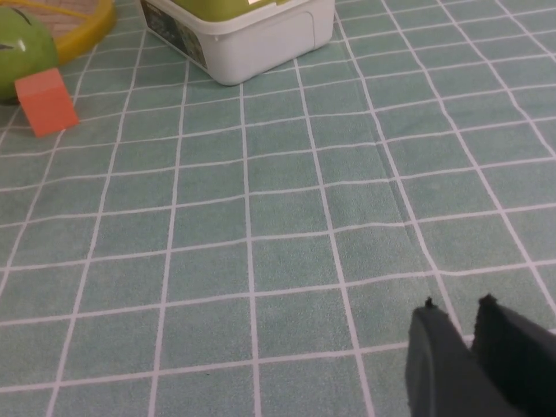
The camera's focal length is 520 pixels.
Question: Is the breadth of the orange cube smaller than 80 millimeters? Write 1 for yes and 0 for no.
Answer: 1

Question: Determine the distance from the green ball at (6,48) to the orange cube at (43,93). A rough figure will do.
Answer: 59 millimeters

